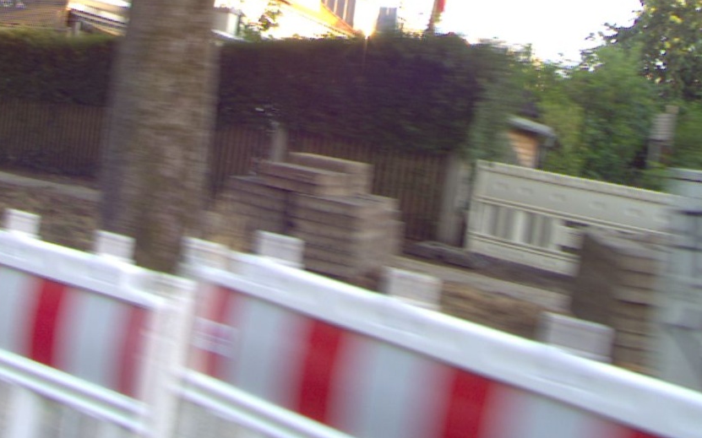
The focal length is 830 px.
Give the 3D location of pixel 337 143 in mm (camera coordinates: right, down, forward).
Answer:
(-183, -893, 10198)

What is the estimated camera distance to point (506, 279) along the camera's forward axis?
8970 millimetres

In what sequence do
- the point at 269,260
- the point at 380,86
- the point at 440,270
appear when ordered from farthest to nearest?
the point at 380,86, the point at 440,270, the point at 269,260

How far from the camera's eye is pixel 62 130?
1217 centimetres

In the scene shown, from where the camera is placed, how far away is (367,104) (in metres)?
9.90

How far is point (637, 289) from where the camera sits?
464 centimetres

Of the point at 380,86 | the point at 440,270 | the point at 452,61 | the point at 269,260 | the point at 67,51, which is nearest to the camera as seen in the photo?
the point at 269,260

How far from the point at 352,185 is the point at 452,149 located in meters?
3.38

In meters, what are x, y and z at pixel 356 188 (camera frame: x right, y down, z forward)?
(0.04, -0.23, 6.48)

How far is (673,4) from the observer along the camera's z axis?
34431mm

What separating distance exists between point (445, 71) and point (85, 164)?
572 centimetres

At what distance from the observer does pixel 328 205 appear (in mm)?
5880

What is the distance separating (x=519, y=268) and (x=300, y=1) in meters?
27.0

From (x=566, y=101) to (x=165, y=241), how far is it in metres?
9.73

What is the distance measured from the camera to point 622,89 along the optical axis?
15769 millimetres

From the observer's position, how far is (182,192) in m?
5.17

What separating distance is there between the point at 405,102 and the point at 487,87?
0.97 metres

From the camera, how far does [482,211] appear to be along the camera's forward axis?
10.3 metres

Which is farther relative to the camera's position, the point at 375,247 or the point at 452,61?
the point at 452,61

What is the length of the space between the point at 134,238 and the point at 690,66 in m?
33.0

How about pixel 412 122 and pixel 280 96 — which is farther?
pixel 280 96

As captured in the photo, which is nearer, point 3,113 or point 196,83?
point 196,83

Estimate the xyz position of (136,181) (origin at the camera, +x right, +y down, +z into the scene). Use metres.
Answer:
(-1.33, -0.22, 5.05)
